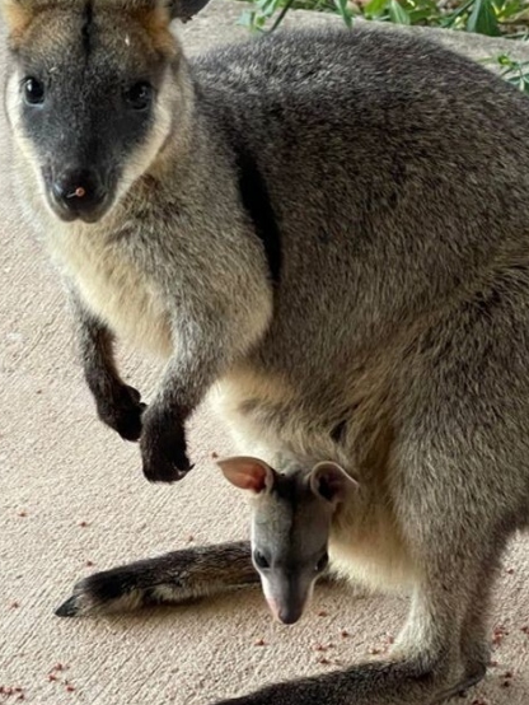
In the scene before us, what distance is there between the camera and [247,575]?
3375 mm

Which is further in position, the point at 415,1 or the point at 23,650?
the point at 415,1

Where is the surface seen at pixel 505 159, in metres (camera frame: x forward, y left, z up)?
(3.11, -0.45, 0.36)

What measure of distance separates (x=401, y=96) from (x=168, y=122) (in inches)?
20.7

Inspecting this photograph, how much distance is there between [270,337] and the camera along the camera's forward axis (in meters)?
3.15

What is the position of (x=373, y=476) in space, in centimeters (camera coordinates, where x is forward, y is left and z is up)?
(315, -21, -23)

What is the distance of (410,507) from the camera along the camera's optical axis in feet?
9.84

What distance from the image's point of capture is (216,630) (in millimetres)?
3280

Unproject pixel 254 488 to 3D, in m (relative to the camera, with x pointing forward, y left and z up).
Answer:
(3.12, 0.02, -0.25)

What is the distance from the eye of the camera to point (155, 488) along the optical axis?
146 inches

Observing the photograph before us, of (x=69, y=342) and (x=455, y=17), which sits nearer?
(x=69, y=342)

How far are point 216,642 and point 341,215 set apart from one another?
0.86 m

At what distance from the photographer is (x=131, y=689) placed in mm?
3079

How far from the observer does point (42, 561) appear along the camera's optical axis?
3429 millimetres

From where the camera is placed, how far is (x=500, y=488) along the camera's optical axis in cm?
296

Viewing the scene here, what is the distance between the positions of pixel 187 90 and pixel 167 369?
0.50 metres

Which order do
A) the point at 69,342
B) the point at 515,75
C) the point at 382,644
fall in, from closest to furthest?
the point at 382,644, the point at 69,342, the point at 515,75

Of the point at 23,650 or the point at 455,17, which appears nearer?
the point at 23,650

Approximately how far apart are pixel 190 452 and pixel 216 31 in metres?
2.43

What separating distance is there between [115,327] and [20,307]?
1288 millimetres

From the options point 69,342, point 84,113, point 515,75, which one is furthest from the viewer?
point 515,75

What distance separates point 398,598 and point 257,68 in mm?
1105

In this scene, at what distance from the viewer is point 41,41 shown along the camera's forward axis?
9.21ft
